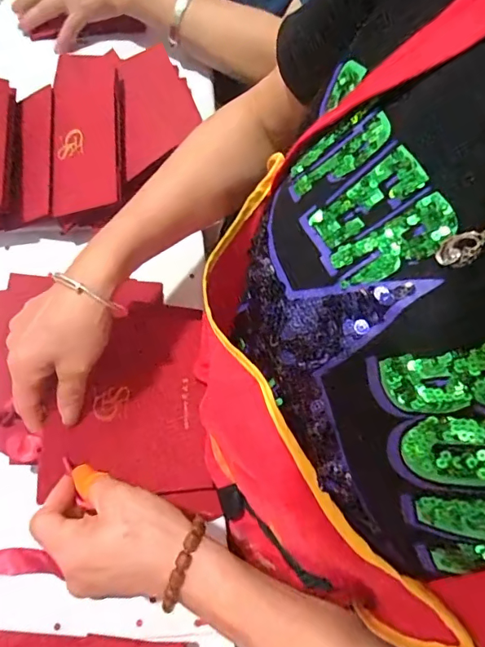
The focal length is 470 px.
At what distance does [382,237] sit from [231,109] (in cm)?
22.2

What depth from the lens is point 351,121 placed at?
7.24 inches

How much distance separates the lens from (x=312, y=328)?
0.614 feet

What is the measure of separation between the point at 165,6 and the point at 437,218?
18.18 inches

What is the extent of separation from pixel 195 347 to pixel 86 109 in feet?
1.055

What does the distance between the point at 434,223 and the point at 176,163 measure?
0.226 meters

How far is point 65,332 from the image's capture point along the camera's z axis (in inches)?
12.04

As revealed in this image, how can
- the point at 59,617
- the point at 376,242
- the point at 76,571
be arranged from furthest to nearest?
the point at 59,617, the point at 76,571, the point at 376,242

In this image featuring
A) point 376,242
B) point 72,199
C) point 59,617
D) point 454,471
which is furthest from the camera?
point 72,199

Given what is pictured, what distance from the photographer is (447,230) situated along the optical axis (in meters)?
0.162

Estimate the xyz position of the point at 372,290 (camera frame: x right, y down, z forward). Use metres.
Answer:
(0.046, -0.013, 0.172)

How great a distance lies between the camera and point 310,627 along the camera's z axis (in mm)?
275

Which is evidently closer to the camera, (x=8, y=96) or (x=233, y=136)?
(x=233, y=136)

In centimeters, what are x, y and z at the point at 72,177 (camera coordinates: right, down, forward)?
(-20.7, -17.9, 53.8)

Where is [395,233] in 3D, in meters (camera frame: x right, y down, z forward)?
(0.054, -0.033, 0.171)

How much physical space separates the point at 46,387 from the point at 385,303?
24.8 centimetres

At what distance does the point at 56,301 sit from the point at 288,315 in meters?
0.180

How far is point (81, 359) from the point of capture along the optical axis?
1.033ft

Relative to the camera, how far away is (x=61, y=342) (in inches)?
12.05

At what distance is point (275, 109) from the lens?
0.325 metres

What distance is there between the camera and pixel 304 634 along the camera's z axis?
0.894 feet

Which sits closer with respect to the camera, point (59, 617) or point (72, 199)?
point (59, 617)

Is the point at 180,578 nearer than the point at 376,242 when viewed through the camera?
No
